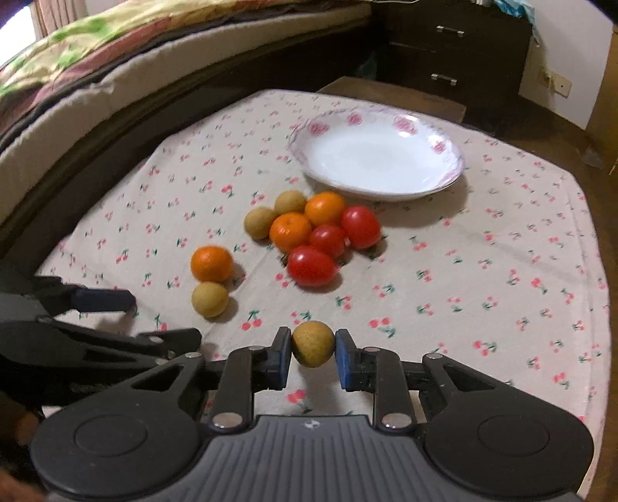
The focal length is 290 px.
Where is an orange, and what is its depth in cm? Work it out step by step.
Position in the image: (290, 231)
Opposite edges: (271, 240), (309, 221)
Size in the image = √((309 − 271)² + (240 − 221)²) = 42 px
Real size ≈ 3.5 cm
Depth = focal length × real size / size in the image = 290 × 3.5 / 42 = 24.2 cm
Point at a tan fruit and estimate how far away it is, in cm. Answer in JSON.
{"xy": [312, 338], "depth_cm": 13.6}
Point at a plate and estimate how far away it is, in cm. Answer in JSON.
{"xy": [370, 152], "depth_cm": 31.8}
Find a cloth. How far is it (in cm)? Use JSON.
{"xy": [486, 272], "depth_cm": 21.9}
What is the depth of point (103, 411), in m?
0.048
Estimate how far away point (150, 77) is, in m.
0.299
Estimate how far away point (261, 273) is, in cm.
23.4
